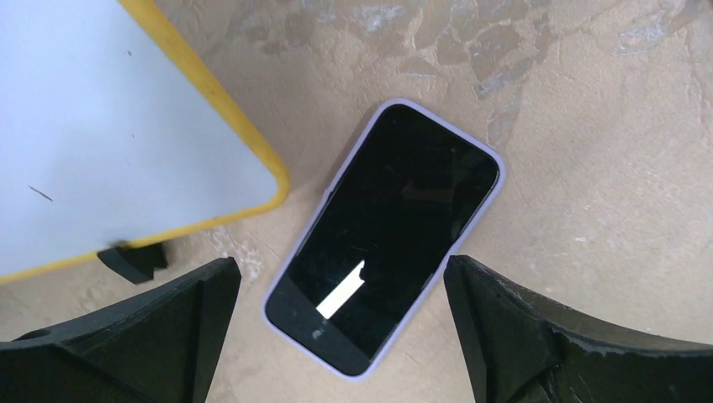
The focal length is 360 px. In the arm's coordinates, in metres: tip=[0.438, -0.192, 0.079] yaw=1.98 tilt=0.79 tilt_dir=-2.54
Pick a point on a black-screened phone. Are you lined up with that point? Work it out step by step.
Black-screened phone: pixel (388, 236)
Where the gripper would land if it went straight down: (364, 245)
Error right in the picture ≈ 0.013 m
Error up in the picture ≈ 0.005 m
Picture right, in the arm's axes = (cos(yaw), sin(yaw)) = (cos(1.98), sin(1.98)) = (-0.398, 0.917)
Picture up, in the arm's axes = (-sin(yaw), cos(yaw)) = (-0.917, -0.398)
Move = error right × picture right + error up × picture up = 0.013 × (-0.398, 0.917) + 0.005 × (-0.917, -0.398) = (-0.010, 0.010) m
Target = tip + move = (0.438, -0.192) + (-0.010, 0.010) = (0.428, -0.182) m
Distance to move = √((-0.010)² + 0.010²) = 0.014 m
Lined up (within 0.02 m)? 0.014 < 0.02, so yes
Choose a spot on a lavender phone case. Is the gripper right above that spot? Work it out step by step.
Lavender phone case: pixel (499, 172)
Where the gripper would land if it went straight down: (364, 245)
Error right in the picture ≈ 0.069 m
Error up in the picture ≈ 0.040 m
Picture right, in the arm's axes = (cos(yaw), sin(yaw)) = (cos(1.98), sin(1.98)) = (-0.398, 0.917)
Picture up, in the arm's axes = (-sin(yaw), cos(yaw)) = (-0.917, -0.398)
Move = error right × picture right + error up × picture up = 0.069 × (-0.398, 0.917) + 0.040 × (-0.917, -0.398) = (-0.064, 0.047) m
Target = tip + move = (0.438, -0.192) + (-0.064, 0.047) = (0.374, -0.145) m
Distance to move = √((-0.064)² + 0.047²) = 0.079 m
Lined up (within 0.02 m)? 0.079 ≥ 0.02, so no
